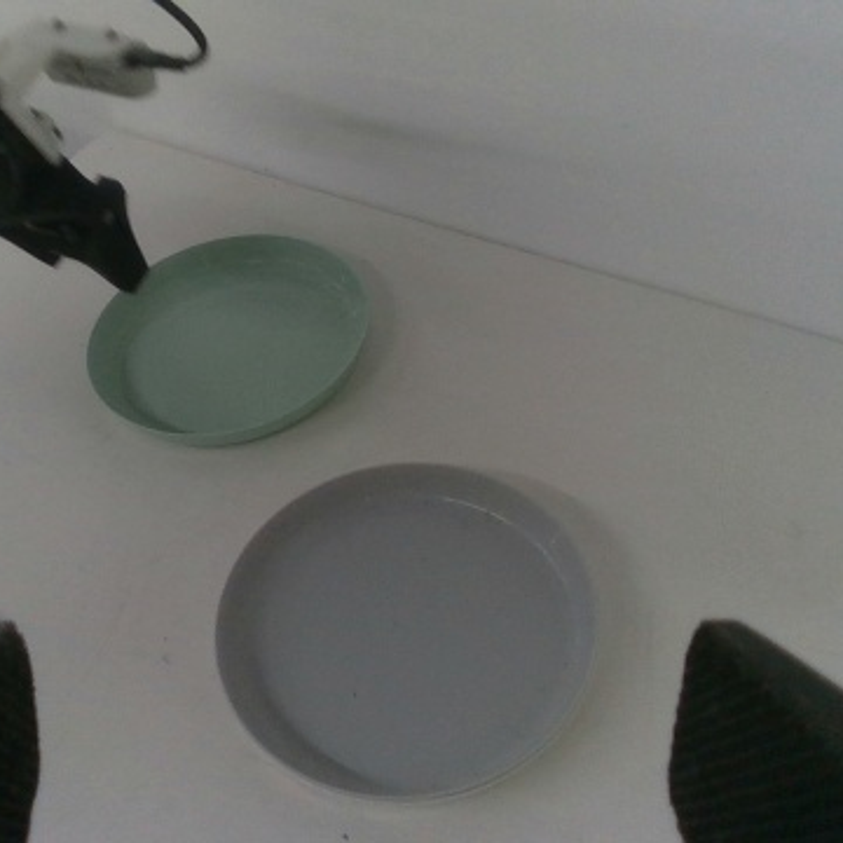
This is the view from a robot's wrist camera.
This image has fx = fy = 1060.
1. How far forward, along the gripper's axis, is the grey bowl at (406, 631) from the tips of the jaws? [centimeters]
35.6
2. Sideways move to line up with the grey bowl, please. [centimeters]
4.7 right
